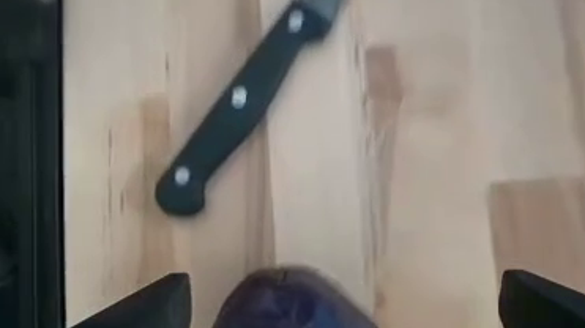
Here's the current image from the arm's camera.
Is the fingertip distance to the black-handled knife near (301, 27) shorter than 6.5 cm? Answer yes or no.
no
